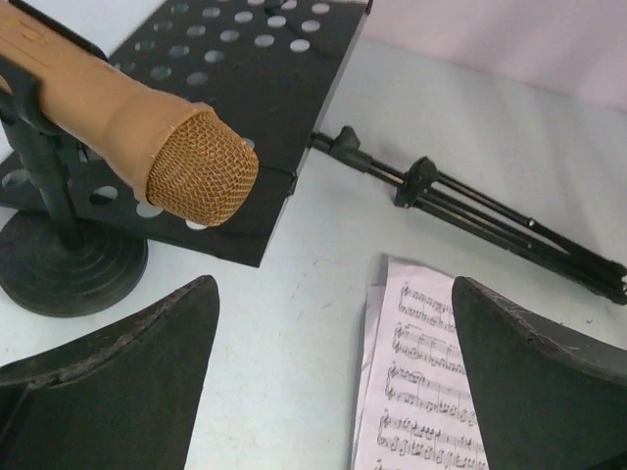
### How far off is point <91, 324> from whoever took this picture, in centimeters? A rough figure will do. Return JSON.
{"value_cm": 35}

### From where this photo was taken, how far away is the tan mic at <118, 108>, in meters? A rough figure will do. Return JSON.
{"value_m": 0.17}

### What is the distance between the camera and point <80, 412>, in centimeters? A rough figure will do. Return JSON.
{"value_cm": 7}

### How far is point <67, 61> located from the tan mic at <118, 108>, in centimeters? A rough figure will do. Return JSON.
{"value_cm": 3}

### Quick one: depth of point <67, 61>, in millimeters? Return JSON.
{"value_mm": 176}

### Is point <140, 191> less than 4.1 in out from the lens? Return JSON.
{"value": false}

